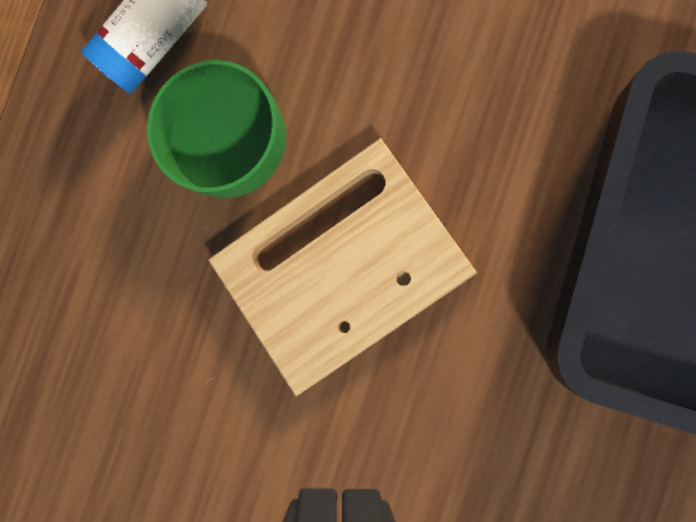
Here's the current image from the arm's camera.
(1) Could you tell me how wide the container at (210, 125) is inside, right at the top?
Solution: ~2 in
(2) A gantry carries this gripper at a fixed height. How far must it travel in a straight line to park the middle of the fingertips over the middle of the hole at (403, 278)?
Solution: ~2 in
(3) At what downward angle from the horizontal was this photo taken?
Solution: ~82 deg
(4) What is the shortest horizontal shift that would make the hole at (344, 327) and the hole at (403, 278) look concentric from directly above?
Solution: ~1 in
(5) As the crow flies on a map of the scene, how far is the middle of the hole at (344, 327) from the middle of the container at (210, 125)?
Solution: ~4 in
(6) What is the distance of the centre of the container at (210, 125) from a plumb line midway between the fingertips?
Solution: ~5 in
